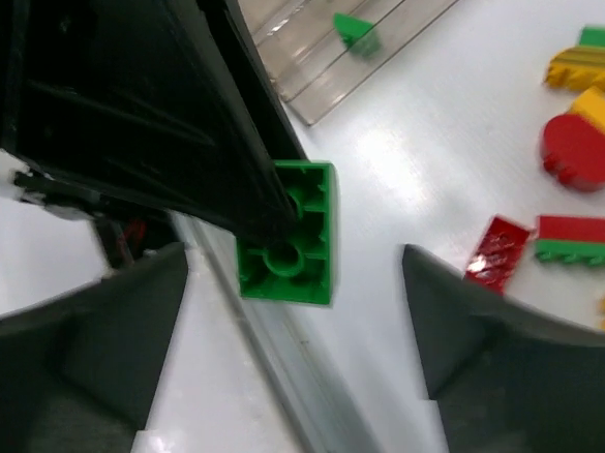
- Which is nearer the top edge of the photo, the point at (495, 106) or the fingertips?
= The point at (495, 106)
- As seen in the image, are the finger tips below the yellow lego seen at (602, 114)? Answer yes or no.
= Yes
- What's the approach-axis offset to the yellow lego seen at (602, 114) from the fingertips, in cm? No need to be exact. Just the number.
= 17
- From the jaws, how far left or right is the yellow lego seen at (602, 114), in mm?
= right: 228
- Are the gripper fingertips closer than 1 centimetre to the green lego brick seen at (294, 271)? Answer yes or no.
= No
